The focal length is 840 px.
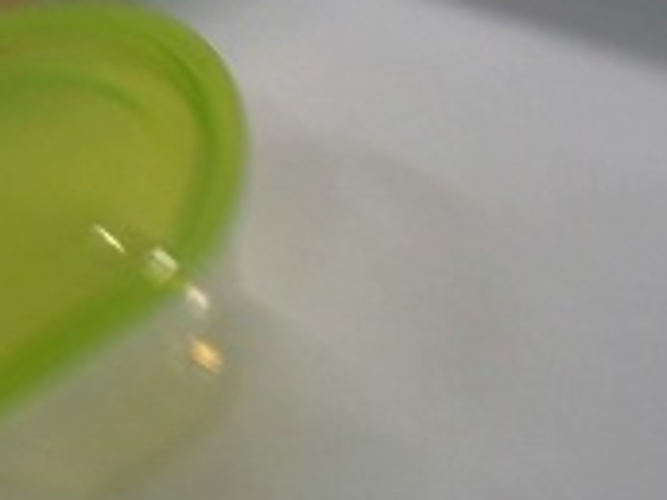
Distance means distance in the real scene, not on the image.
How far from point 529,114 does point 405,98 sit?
0.110 feet

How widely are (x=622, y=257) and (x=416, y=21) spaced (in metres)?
0.104

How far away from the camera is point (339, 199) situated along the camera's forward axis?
21.4 cm

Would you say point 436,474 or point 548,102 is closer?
point 436,474

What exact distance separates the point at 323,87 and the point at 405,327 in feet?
0.286

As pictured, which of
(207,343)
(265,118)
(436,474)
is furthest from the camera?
(265,118)

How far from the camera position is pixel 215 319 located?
0.647ft

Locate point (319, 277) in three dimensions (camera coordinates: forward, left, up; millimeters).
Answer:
(200, 3, -7)

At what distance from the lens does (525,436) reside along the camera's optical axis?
0.543ft

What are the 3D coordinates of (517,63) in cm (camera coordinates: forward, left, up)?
(23.5, -5.0, 5.0)

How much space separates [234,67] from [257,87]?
13 millimetres

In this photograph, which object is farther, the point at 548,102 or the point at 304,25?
the point at 304,25

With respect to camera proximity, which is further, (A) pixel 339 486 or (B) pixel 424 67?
(B) pixel 424 67

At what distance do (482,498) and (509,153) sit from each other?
0.092 m

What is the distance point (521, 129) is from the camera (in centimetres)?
21.9

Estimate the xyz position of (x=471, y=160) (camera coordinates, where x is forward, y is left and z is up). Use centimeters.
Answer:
(21.6, -3.4, 2.2)

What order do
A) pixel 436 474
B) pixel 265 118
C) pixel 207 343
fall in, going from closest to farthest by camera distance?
pixel 436 474 → pixel 207 343 → pixel 265 118

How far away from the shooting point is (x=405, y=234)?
0.669 ft

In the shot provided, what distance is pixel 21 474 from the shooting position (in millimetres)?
179

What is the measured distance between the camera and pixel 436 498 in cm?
16.1

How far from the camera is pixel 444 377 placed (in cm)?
17.7

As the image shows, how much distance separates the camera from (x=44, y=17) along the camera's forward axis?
0.201 metres

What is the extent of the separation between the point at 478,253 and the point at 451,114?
48 mm
